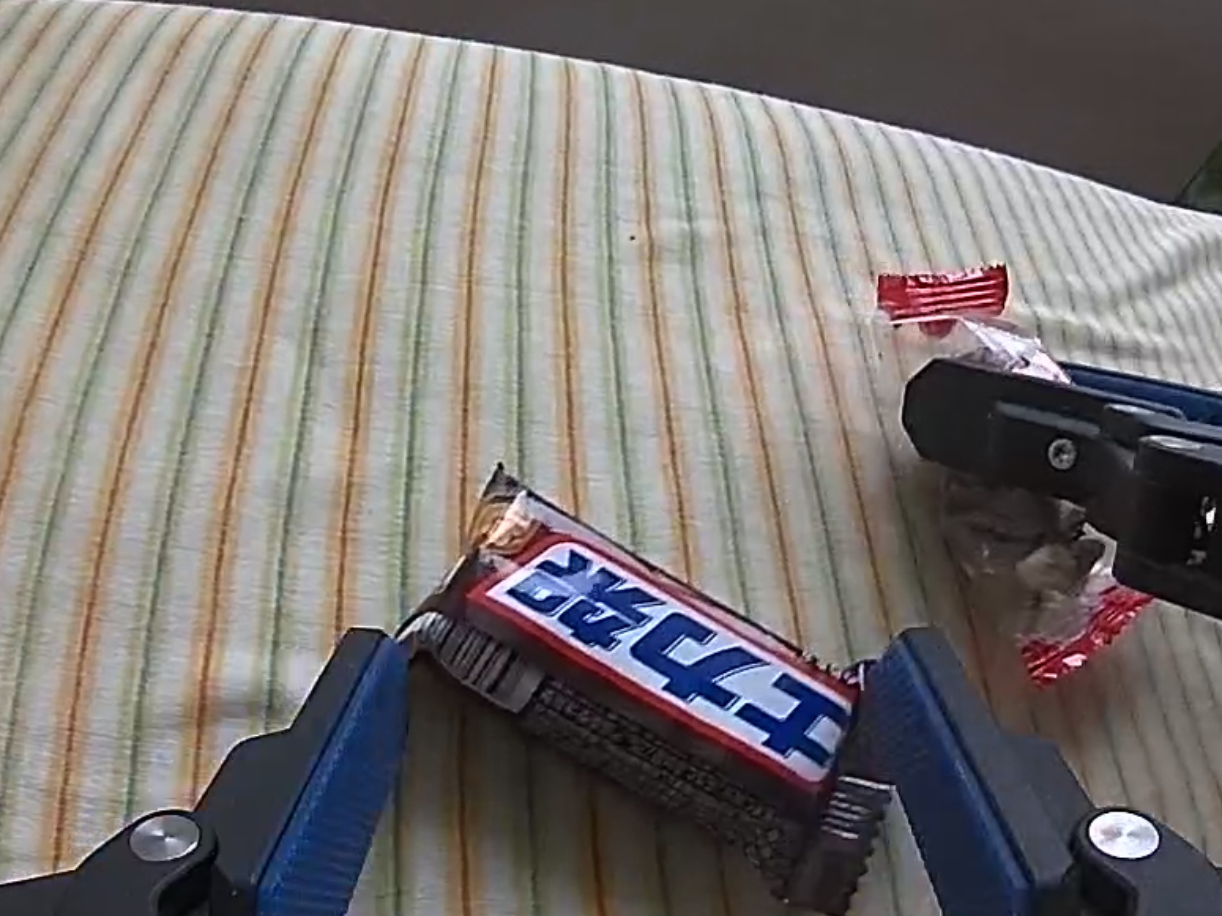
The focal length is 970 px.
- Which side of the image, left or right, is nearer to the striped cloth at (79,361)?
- Left
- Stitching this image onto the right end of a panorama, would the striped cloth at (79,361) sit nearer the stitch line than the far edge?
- Yes
